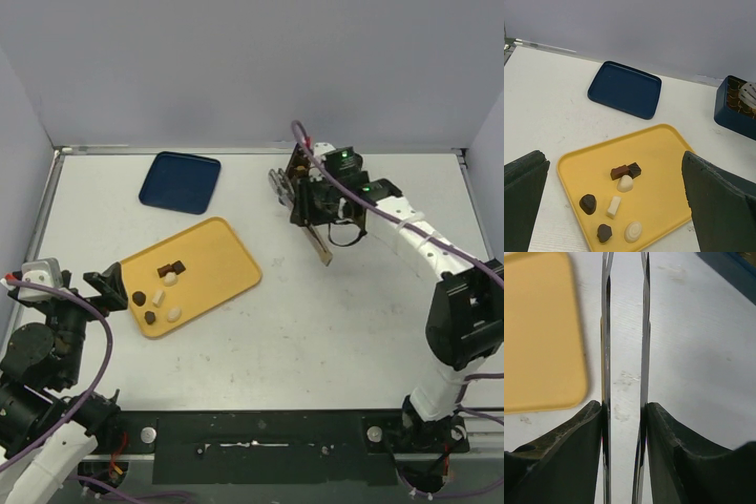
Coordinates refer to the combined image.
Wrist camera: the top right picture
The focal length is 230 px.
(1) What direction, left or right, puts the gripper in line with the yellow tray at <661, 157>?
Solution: right
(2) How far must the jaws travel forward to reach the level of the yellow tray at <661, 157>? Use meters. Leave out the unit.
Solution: 0.197
